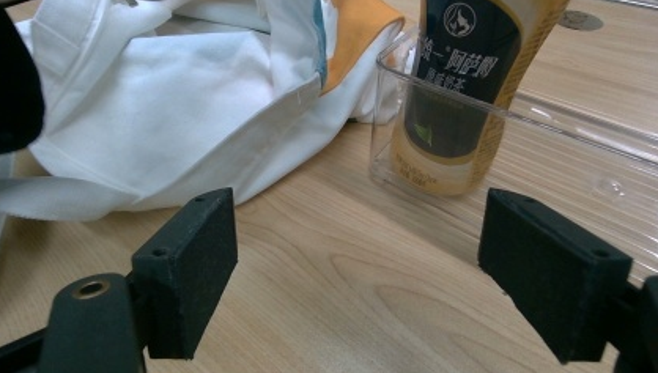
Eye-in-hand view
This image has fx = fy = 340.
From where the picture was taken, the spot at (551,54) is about 31 cm away.
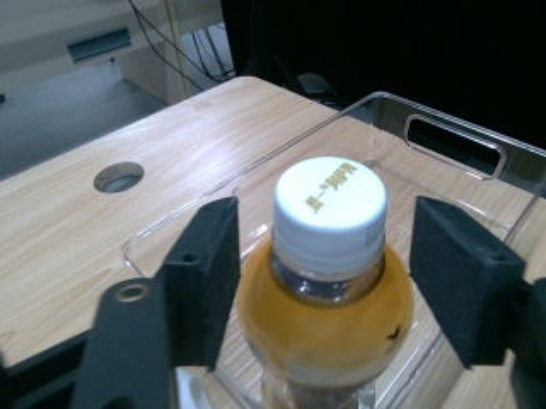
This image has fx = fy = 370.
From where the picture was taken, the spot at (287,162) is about 39 cm away.
